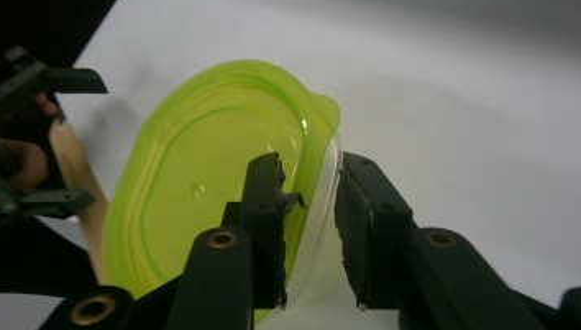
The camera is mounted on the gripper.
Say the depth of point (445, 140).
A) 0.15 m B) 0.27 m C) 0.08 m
A) 0.15 m
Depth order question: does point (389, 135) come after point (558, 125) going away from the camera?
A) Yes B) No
A) Yes
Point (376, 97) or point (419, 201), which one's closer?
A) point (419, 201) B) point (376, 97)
A) point (419, 201)
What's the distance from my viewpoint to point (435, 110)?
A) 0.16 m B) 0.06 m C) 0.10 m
A) 0.16 m
